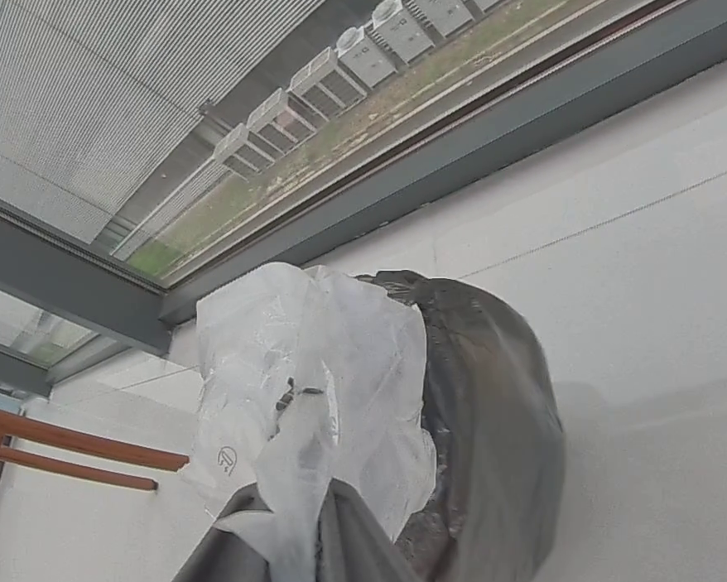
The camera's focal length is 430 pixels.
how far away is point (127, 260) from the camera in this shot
0.935 m from the camera.

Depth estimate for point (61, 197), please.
About 0.743 m from the camera.

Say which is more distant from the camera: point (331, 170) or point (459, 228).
Point (331, 170).

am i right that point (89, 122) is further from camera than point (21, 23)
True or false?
True.

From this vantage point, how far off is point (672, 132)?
It's 0.420 m away.

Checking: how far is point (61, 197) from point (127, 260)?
The distance is about 0.234 m.

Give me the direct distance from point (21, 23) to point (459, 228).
Straight line: 0.688 m.

